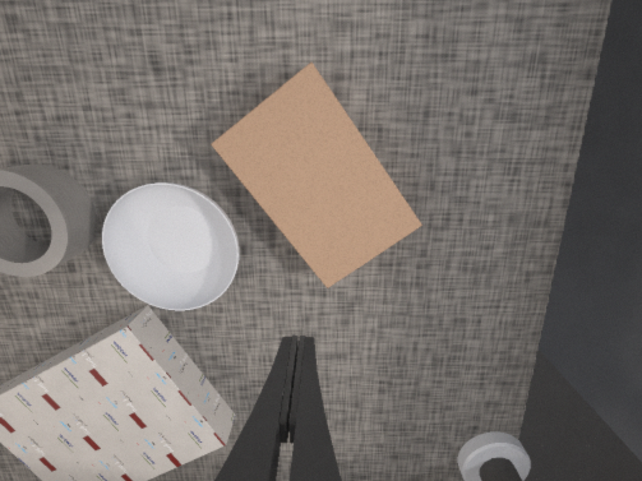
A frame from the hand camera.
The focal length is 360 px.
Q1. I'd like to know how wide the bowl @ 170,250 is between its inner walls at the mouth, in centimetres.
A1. 13.3 centimetres.

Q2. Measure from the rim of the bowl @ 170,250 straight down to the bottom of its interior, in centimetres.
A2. 3.3 centimetres.

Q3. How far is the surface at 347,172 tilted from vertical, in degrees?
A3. 90°.

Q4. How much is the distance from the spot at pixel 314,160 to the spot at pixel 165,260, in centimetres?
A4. 20.9 centimetres.

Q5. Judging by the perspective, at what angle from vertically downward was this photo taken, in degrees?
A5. 18°.

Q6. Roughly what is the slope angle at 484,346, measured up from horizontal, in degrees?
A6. 0°.

